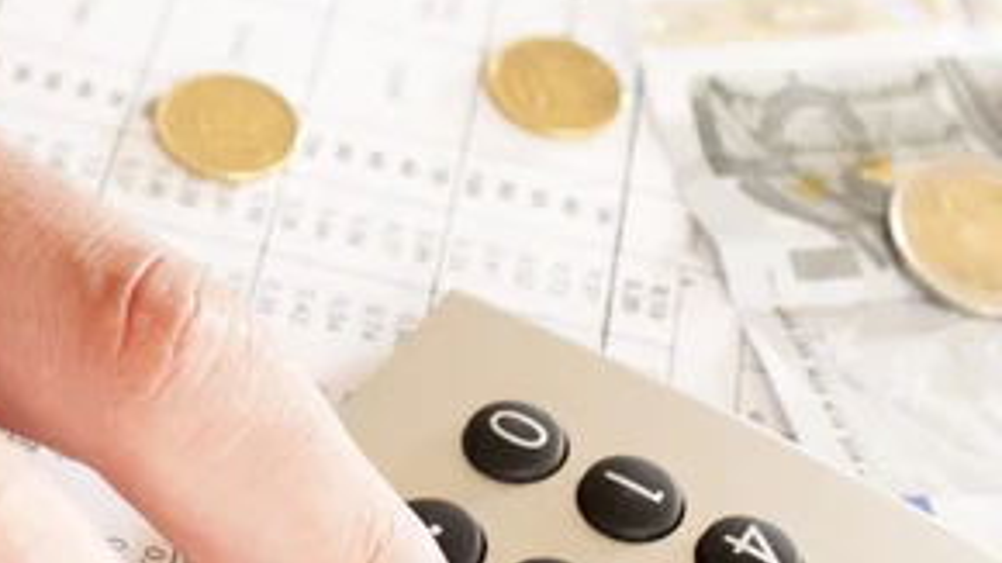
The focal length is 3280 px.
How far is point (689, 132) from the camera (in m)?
0.48
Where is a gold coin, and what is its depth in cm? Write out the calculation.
Location: (226, 126)
Opposite edges: (153, 115), (295, 136)
Size in the image = sqrt((295 - 153)^2 + (136 - 115)^2) = 144 px
Real size ≈ 2.0 cm
Distance = focal length * real size / size in the image = 3280 * 2.0 / 144 = 45.6 cm
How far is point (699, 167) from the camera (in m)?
0.47
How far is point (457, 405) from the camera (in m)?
0.42
